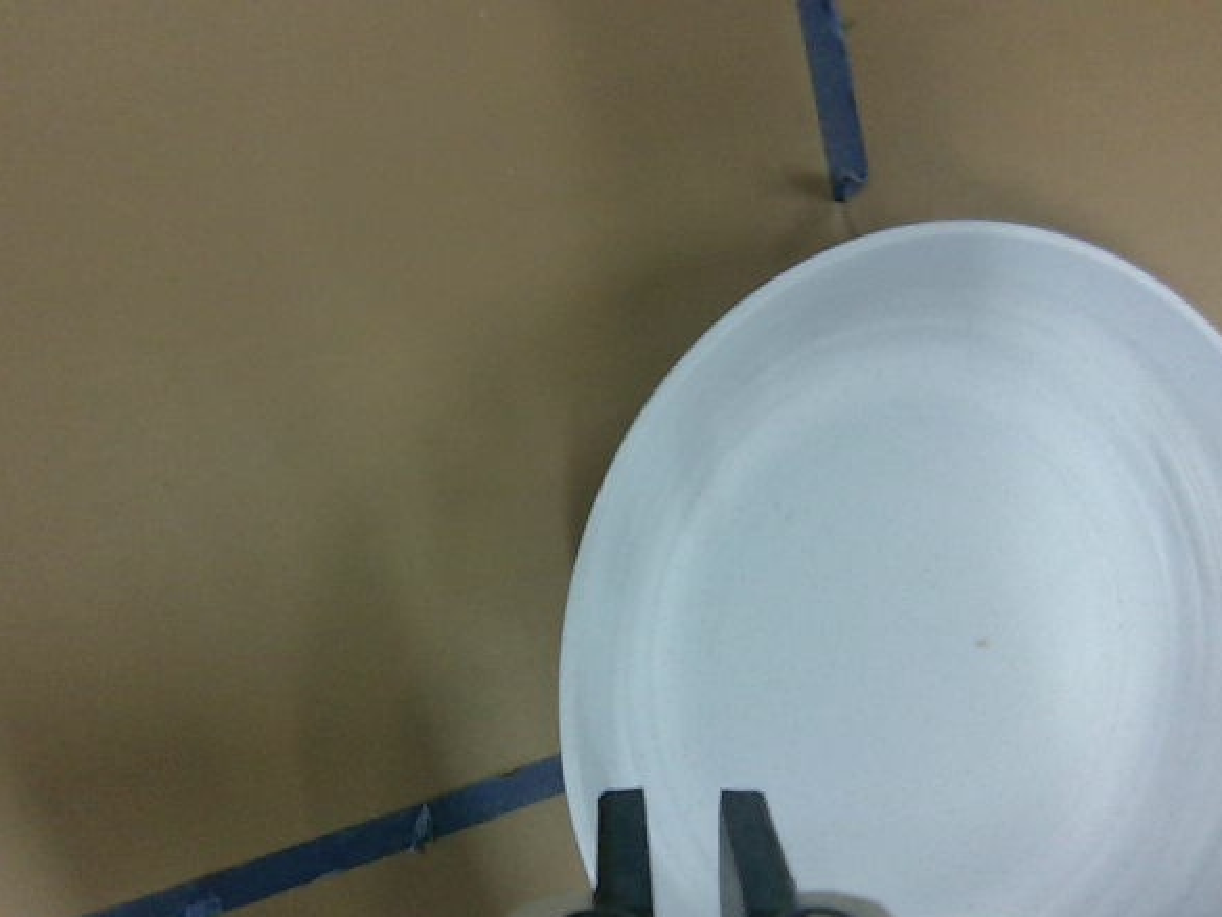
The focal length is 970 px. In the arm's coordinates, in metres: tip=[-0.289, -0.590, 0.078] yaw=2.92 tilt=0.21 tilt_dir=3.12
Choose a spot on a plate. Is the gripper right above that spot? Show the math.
Plate: at (923, 570)
Spot straight below the gripper: (607, 740)
Offset right in the picture ~ 0.083 m
Offset up in the picture ~ 0.034 m
Picture right, in the arm's axes = (cos(yaw), sin(yaw)) = (cos(2.92), sin(2.92)) = (-0.976, 0.220)
Picture up, in the arm's axes = (-sin(yaw), cos(yaw)) = (-0.220, -0.976)
Move = offset right * picture right + offset up * picture up = 0.083 * (-0.976, 0.220) + 0.034 * (-0.220, -0.976) = (-0.088, -0.015) m
Target = tip + move = (-0.289, -0.590) + (-0.088, -0.015) = (-0.377, -0.605) m
Length of the move = sqrt((-0.088)**2 + (-0.015)**2) = 0.089 m
Lined up (within 0.02 m)? 0.089 >= 0.02, so no
